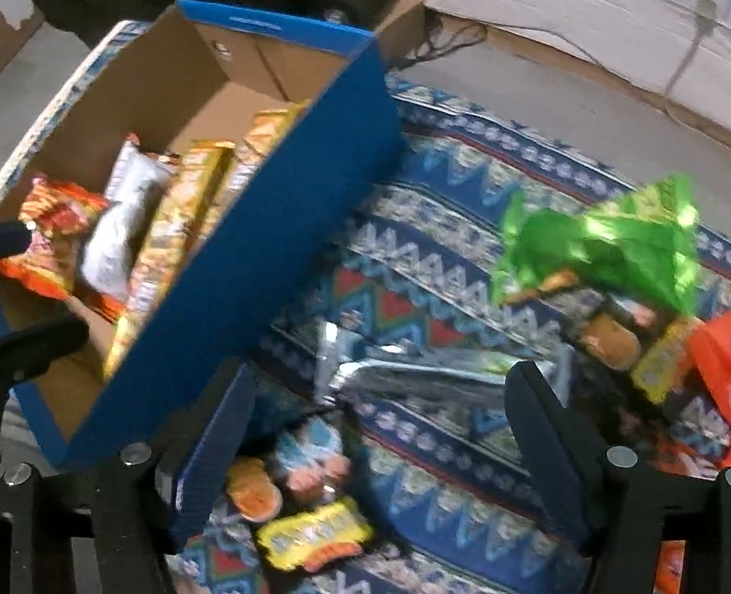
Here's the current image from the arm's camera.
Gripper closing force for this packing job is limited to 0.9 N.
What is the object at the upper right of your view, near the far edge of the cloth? It is a shiny green bag, which looks like a snack packet.
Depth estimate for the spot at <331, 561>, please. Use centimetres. 21.6 centimetres
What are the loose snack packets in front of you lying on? A patterned cloth
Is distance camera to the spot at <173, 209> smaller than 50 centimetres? yes
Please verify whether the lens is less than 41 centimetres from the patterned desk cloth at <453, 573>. yes
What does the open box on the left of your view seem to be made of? It seems to be made of cardboard.
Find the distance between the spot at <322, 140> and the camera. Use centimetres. 23.2 centimetres
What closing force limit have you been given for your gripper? 0.9 N
